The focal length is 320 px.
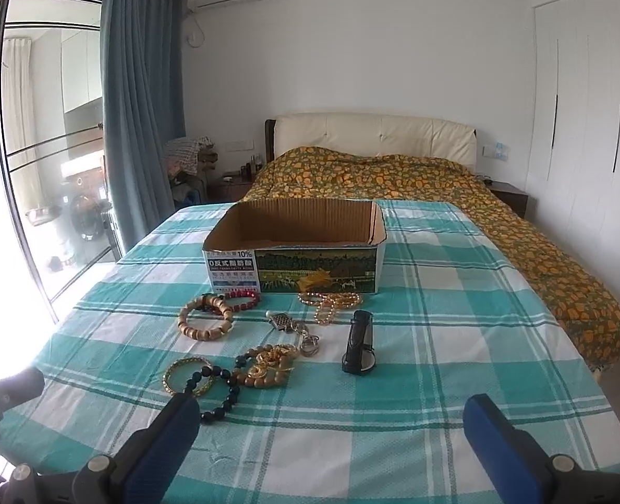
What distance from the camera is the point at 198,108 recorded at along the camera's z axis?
2591 mm

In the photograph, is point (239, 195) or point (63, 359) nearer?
point (63, 359)

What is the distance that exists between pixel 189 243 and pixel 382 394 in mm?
574

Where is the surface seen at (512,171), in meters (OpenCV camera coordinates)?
(1.854, -0.826, 2.508)

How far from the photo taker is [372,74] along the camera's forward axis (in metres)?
2.34

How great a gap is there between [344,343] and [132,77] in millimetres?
2112

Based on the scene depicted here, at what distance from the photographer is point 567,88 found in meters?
1.68

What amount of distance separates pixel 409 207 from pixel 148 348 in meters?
0.77

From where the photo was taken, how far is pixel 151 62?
1.93 metres

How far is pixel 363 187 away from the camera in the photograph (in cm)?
213.9

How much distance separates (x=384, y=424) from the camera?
0.919 feet

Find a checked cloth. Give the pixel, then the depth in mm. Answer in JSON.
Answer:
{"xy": [387, 439], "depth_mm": 264}

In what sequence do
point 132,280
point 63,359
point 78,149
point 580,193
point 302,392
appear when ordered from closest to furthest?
point 302,392
point 63,359
point 132,280
point 580,193
point 78,149

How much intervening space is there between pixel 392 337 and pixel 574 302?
977 mm

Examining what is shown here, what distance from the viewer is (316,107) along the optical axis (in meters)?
2.50

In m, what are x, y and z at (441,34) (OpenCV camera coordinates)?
(1.047, -1.902, 2.099)

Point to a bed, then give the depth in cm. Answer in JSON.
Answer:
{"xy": [387, 172], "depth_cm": 225.1}

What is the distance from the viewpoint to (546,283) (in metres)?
0.99
